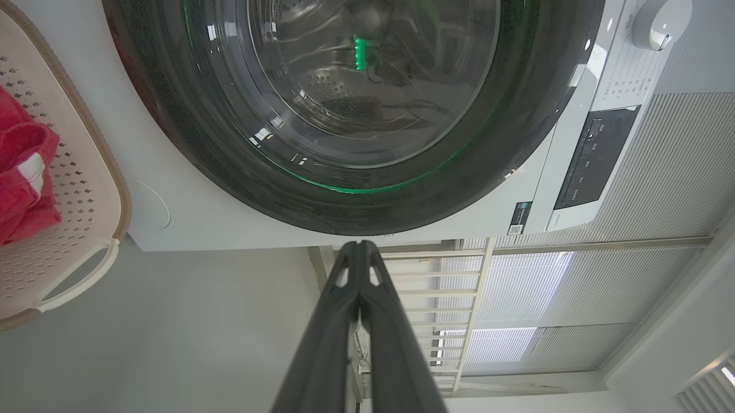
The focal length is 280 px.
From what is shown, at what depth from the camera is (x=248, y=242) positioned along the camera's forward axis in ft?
1.459

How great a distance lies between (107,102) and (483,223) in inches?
21.38

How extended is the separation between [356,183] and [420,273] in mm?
1438

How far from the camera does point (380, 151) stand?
1.274ft

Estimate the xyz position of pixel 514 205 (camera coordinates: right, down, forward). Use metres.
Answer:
(0.203, -0.019, 0.384)

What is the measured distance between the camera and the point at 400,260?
1727 mm

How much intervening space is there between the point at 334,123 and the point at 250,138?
11.4cm

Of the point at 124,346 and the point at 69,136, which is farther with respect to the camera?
the point at 124,346

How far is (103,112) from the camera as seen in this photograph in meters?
0.358

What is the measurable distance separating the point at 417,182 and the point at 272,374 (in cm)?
121.4

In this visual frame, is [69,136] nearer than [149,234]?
Yes

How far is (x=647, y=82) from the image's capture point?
28.9 cm

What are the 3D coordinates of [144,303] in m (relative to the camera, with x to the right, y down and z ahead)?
(-0.464, 0.176, 0.558)

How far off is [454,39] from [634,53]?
189 mm

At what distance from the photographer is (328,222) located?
396mm

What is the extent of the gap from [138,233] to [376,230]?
40.7cm

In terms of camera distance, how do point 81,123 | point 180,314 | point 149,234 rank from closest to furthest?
point 81,123, point 149,234, point 180,314

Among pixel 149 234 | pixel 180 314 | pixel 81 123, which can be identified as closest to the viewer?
pixel 81 123

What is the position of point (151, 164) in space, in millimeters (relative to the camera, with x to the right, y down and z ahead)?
(-313, -80, 390)

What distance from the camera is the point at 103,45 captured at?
318mm

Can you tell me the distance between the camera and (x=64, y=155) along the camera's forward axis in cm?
33.3

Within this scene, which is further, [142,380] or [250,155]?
[142,380]

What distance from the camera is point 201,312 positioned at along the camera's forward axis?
74.4 cm
